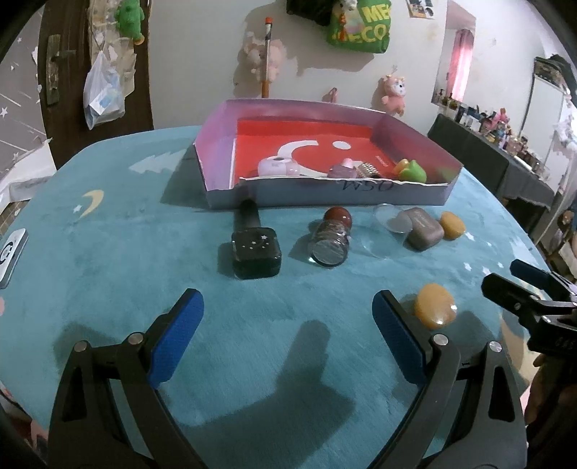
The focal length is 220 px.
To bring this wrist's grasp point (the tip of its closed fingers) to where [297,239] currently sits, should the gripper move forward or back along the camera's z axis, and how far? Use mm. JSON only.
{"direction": "forward", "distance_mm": 61}

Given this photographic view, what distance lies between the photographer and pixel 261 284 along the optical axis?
0.512 ft

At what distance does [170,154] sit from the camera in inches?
11.90

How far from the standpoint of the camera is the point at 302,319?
0.454 ft

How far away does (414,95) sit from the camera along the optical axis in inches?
41.49

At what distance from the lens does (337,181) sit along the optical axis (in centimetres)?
19.6

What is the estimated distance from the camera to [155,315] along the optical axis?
0.126 m

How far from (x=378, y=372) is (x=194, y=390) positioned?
0.112m

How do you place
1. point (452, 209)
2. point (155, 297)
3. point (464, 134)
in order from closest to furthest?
point (155, 297) < point (452, 209) < point (464, 134)

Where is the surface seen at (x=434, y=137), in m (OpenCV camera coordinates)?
(1.018, -0.631, 1.187)

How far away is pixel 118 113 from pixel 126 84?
244 millimetres

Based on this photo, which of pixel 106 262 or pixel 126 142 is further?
pixel 126 142

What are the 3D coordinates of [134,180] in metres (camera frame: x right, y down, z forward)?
(-0.206, -0.067, 0.245)

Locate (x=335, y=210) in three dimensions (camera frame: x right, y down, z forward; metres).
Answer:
(0.043, -0.017, 0.190)

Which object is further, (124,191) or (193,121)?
(193,121)

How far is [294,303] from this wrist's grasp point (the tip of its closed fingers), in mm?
23

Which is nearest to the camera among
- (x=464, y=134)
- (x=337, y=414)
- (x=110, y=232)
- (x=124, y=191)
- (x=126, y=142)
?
(x=337, y=414)

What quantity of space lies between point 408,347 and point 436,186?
227 mm

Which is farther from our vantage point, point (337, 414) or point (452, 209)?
point (452, 209)

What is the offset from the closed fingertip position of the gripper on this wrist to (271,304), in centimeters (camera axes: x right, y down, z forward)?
(-1.0, 1.6, 1.4)

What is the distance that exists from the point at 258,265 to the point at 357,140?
0.338m

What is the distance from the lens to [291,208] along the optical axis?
0.726 ft

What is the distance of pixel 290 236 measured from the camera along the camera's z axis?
7.61 inches

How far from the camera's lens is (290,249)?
18.3 cm

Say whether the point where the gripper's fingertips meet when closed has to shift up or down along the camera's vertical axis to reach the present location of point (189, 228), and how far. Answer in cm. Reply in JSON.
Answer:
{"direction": "up", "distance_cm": 3.6}

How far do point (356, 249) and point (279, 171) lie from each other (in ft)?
0.359

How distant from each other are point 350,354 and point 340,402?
0.109 ft
